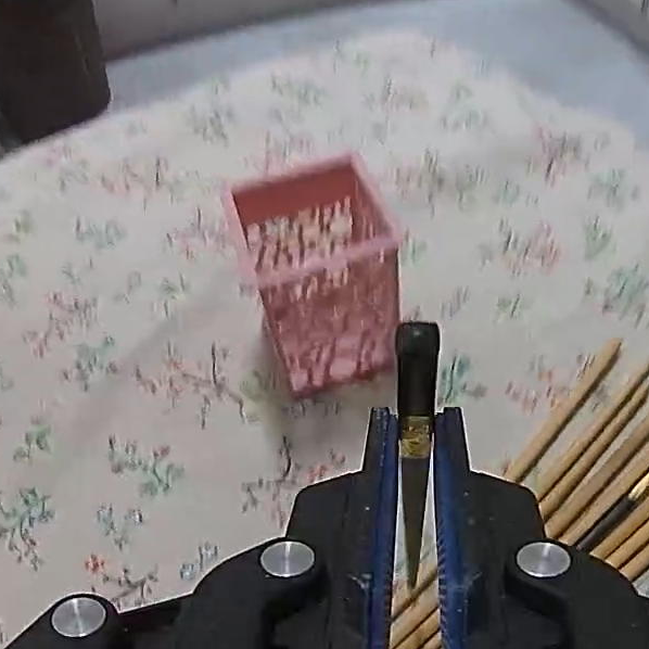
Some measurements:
**Question:** If the wooden chopsticks seen at [616, 458] and the black chopstick seen at [418, 382] exchange spots in this image, where does the wooden chopsticks seen at [616, 458] sit relative to the black chopstick seen at [418, 382], right or left?
a. left
b. right
**Answer:** a

**Question:** When adding a border on one side to centre the dark bin seen at [30, 46], which side gets the border, right or left?
a. right
b. left
**Answer:** b

